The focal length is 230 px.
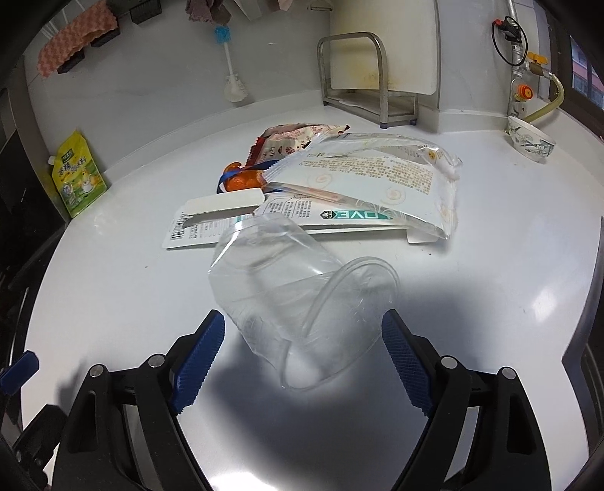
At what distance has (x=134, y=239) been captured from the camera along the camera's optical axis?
0.21 m

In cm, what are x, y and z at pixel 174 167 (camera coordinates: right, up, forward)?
(-22.2, 15.6, 33.4)

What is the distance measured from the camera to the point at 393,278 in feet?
0.47

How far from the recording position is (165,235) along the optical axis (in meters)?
0.21

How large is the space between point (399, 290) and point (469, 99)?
16.98 inches

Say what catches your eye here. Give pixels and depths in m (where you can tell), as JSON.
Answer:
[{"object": "card", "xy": [211, 223], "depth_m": 0.187}, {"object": "white counter", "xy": [491, 283], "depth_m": 0.127}, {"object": "clear plastic cup", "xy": [298, 298]}]

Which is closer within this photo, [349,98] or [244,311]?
[244,311]

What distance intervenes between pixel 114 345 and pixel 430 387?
0.686ft

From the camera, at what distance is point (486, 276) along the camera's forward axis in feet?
0.43

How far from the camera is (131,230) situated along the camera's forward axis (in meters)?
0.23

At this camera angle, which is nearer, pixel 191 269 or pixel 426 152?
pixel 426 152

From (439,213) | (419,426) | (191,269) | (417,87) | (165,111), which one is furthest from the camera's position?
(165,111)

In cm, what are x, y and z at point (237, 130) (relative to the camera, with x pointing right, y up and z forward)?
(-13.2, 25.7, 40.3)

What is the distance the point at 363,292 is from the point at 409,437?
8.9 centimetres

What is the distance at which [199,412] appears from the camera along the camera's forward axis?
10.1cm

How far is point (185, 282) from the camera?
16.5 cm

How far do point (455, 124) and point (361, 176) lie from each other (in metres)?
0.33

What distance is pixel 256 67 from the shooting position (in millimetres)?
352
